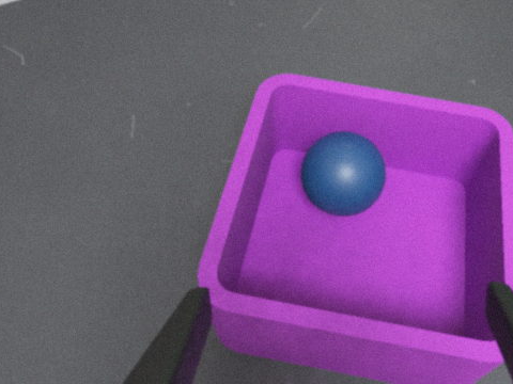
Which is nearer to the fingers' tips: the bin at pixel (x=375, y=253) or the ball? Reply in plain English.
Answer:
The hand is nearer to either the bin or the ball, and that one is the ball.
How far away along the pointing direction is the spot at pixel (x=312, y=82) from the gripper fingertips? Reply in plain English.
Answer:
Along the gripper's pointing direction, the spot at pixel (x=312, y=82) lies ahead of the fingertips by 7.1 inches.
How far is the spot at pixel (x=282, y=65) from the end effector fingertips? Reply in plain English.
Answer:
The Euclidean distance from the gripper fingertips to the spot at pixel (x=282, y=65) is 10.8 inches.
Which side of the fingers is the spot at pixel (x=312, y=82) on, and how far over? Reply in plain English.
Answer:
The lateral shift required before the jaws line up with the spot at pixel (x=312, y=82) is 0.5 inches left.
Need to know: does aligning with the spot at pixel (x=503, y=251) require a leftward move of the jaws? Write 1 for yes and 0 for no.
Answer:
0
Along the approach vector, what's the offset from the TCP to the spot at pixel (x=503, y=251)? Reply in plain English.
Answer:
Counting only the direction the gripper points, the spot at pixel (x=503, y=251) is ahead of the jaw tips by 4.4 inches.
